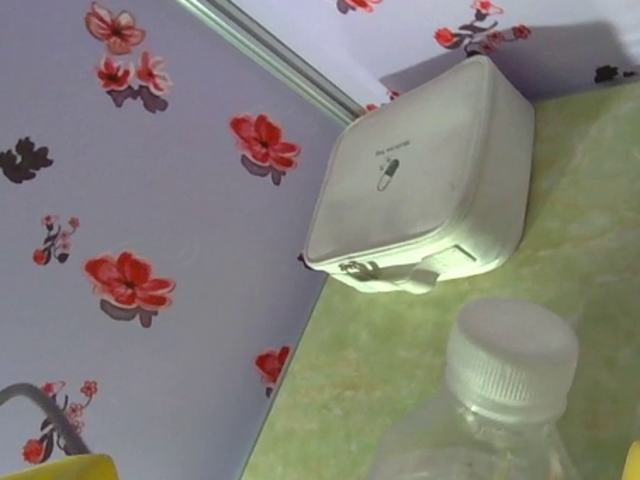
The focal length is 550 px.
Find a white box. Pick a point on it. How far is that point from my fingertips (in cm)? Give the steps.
Where the fingertips would meet: at (370, 474), depth ≈ 9.3 cm
White box: at (422, 201), depth ≈ 54.3 cm
Ahead = object depth − fingertip depth = 54.3 − 9.3 = 45.0 cm
Right of the fingertips ≈ 6.0 cm
Down from the fingertips ≈ -9.4 cm
Distance = √(ahead² + right² + down²) = √(45.0² + 6.0² + (-9.4)²) = 46.4 cm
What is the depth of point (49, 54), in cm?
64.6
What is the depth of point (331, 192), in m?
0.689
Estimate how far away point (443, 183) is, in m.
0.528
